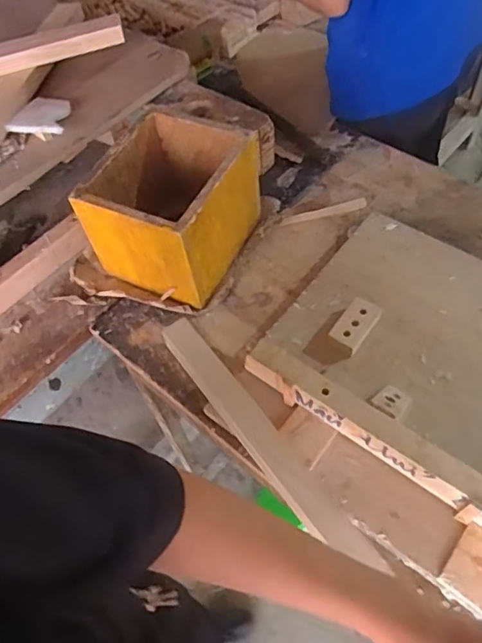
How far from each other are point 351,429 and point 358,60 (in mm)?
705

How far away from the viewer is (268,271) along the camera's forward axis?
31.87 inches

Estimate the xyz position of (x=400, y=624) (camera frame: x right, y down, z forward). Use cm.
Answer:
(10.4, 19.7, 33.3)

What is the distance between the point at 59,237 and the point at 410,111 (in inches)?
26.68

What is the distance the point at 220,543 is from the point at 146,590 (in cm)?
22.6

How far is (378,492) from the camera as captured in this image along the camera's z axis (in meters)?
0.580

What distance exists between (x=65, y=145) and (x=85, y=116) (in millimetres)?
68

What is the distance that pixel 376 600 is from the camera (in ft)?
1.119

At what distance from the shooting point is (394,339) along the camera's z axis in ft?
2.257

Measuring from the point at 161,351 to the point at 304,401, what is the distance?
0.791ft

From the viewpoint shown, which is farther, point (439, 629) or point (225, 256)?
point (225, 256)

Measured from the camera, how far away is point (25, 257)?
81.0 cm

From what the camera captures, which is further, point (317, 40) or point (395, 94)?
point (317, 40)

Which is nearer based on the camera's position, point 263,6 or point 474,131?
point 263,6

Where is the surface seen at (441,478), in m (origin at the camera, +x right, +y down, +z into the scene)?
(0.210, 0.163, 0.532)

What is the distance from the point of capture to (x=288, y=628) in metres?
1.209

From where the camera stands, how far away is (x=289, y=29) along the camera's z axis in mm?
1270

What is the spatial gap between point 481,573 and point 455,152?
198.7 cm

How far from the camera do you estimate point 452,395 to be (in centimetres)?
64.1

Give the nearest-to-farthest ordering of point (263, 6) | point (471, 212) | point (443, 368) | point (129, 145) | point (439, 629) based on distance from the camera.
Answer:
point (439, 629) < point (443, 368) < point (129, 145) < point (471, 212) < point (263, 6)

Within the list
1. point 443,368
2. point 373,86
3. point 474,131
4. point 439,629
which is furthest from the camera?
point 474,131

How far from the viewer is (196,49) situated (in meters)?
1.129

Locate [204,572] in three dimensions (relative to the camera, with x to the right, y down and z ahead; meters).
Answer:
(-0.025, 0.172, 0.349)
